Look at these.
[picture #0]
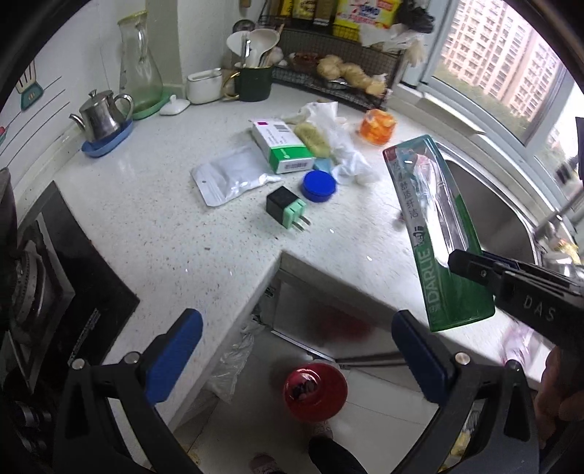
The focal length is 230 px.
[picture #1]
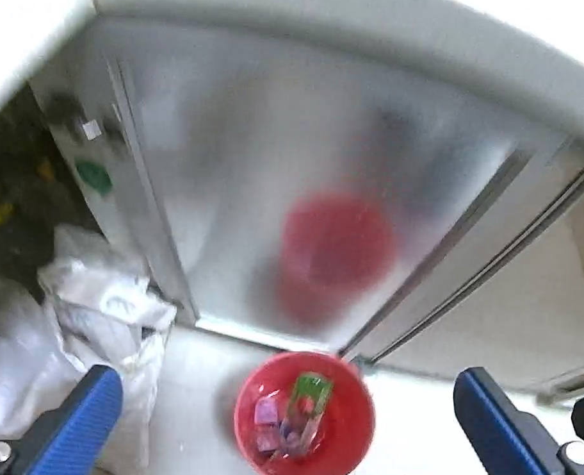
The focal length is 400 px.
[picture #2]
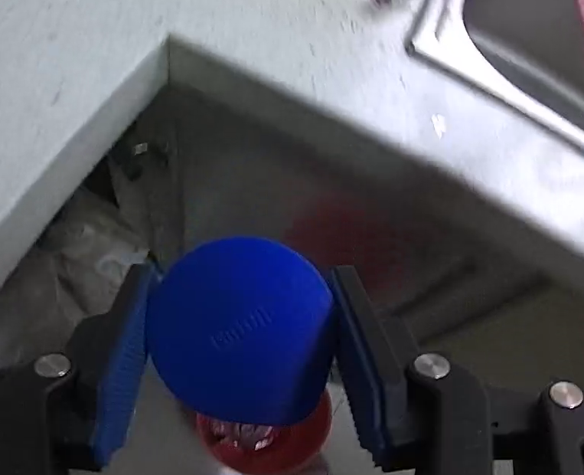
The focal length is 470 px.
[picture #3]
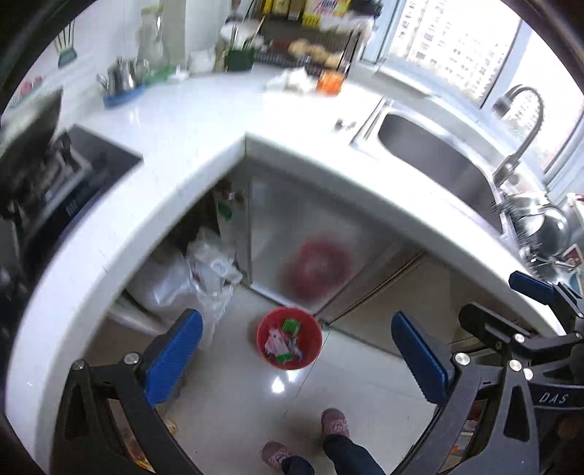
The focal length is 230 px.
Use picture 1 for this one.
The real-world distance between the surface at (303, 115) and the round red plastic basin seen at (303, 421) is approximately 55.3 centimetres.
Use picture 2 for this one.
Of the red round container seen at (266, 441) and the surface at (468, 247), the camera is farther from the red round container seen at (266, 441).
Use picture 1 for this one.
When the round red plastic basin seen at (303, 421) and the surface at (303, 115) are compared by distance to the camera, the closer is the surface at (303, 115).
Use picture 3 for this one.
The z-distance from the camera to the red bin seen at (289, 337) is 78.4 centimetres.
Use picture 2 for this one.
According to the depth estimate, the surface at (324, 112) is 28.5 centimetres from the camera.
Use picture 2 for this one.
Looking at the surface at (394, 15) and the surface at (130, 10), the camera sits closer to the surface at (130, 10).
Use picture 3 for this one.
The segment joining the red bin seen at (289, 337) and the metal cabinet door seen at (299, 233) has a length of 47.3 centimetres.
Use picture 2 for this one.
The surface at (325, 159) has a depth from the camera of 32.6 centimetres.
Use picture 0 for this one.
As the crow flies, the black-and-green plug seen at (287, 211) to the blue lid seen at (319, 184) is 6.8 centimetres.
